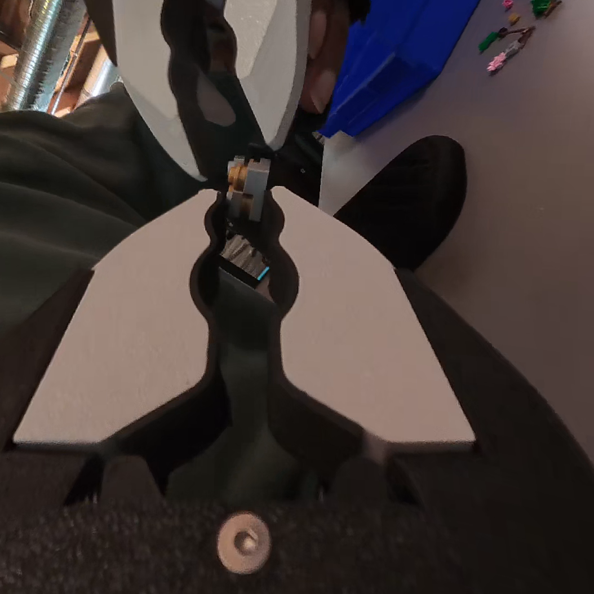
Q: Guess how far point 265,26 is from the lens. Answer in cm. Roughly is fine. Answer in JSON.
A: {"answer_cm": 12}
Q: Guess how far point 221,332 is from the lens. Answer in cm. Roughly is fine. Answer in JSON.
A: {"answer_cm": 33}
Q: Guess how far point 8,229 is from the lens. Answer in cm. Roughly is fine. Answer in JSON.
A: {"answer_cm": 29}
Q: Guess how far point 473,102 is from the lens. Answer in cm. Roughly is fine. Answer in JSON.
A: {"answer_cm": 34}
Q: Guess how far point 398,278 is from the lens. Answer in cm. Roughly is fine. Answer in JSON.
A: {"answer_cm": 10}
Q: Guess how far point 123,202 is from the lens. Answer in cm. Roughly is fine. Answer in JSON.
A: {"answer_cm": 37}
